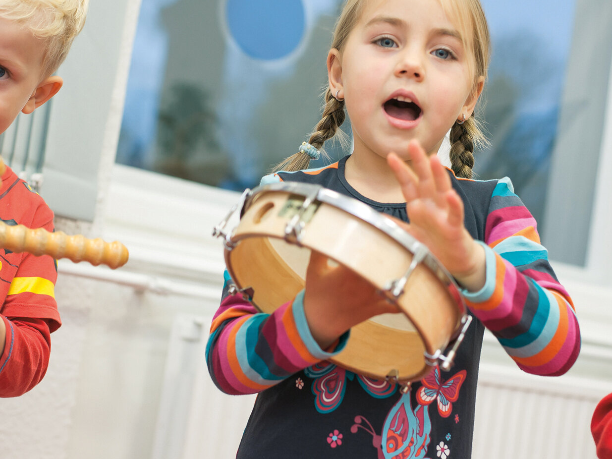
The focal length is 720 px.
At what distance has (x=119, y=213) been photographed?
64.0 inches

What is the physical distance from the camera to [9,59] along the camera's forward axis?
0.89 metres

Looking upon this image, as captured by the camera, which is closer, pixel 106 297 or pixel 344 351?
pixel 344 351

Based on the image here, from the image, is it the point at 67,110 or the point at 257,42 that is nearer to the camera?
the point at 67,110

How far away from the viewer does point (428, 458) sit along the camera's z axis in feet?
2.77

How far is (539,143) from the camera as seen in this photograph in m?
2.33

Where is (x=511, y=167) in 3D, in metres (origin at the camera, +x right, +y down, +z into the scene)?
(0.66, -0.20, 2.31)

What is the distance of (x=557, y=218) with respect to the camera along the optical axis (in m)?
2.36

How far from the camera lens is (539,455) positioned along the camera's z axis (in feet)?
5.77

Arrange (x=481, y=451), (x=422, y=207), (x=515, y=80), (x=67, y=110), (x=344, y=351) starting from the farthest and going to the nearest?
(x=515, y=80)
(x=481, y=451)
(x=67, y=110)
(x=344, y=351)
(x=422, y=207)

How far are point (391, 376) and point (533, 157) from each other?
1698 millimetres

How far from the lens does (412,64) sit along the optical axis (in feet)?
2.93

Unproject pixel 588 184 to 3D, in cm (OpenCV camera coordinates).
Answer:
(93, -15, 237)

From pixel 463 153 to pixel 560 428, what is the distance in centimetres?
98

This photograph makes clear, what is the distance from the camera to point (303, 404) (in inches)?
34.3

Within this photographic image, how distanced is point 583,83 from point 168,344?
1626 mm

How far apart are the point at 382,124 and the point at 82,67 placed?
0.72m

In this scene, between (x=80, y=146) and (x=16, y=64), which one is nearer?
(x=16, y=64)

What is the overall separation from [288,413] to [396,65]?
454 mm

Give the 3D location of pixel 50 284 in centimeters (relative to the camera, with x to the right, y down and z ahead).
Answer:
(-34, 7, 95)

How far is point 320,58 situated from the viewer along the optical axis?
78.7 inches

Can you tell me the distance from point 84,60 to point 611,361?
1571 millimetres

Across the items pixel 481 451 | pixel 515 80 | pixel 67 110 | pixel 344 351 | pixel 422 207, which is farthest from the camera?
pixel 515 80
